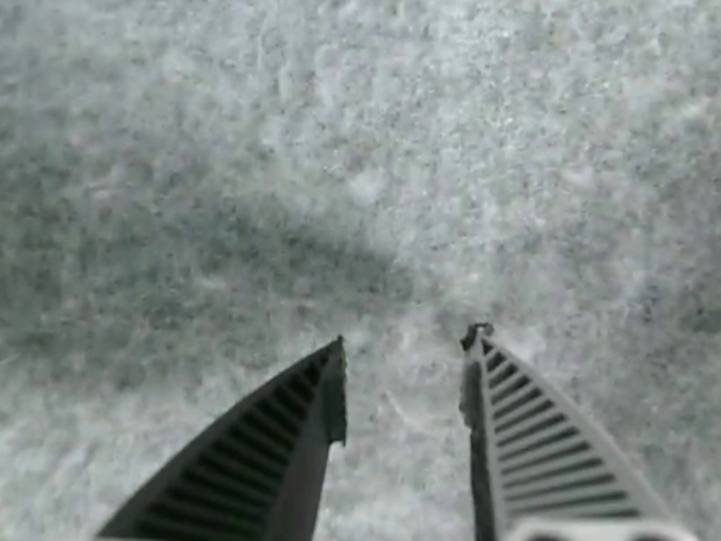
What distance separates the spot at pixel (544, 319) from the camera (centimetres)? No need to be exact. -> 15 centimeters
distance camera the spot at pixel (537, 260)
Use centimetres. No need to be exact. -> 15 centimeters
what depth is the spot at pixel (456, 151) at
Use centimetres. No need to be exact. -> 15 centimeters
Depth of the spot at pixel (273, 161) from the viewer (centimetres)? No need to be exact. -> 14 centimeters
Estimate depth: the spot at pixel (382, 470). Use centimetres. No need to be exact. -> 15 centimeters
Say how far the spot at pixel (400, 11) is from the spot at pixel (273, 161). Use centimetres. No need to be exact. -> 5 centimeters
